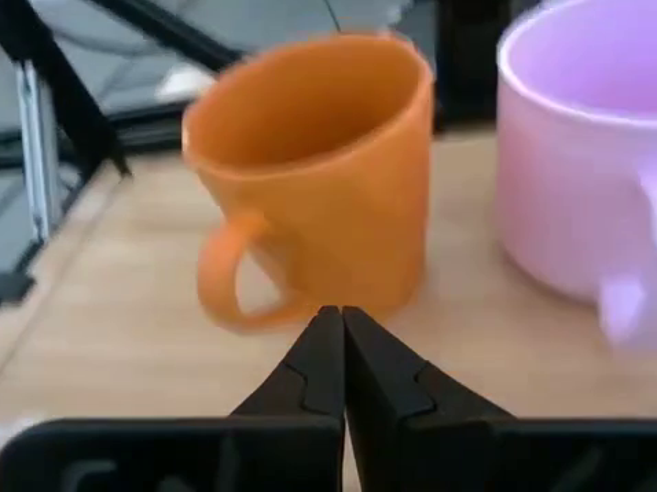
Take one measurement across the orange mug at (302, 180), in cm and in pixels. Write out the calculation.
True size ≈ 7.1 cm
Endpoints: (207, 189), (428, 169)
Size in the image = √((428 - 207)² + (189 - 169)²) = 222 px
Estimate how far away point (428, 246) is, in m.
0.215
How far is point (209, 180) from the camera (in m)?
0.135
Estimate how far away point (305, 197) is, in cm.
12.8
